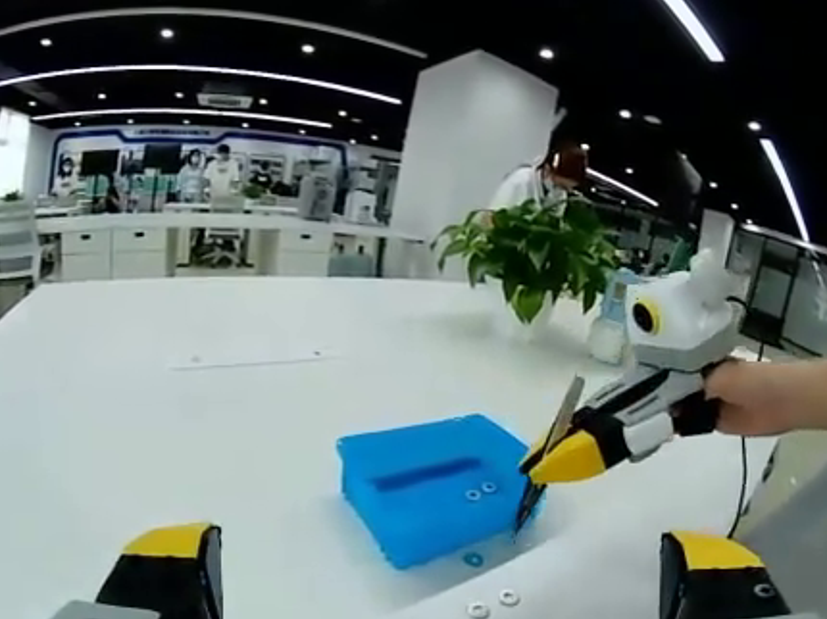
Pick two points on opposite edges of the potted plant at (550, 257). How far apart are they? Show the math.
Actual size ≈ 31.7 cm
Edges: (468, 274), (612, 245)
Size in the image = sqrt((612 - 468)^2 + (274 - 245)^2) = 147 px
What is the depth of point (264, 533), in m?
0.271
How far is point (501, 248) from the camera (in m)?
0.804
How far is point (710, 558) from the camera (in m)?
0.075
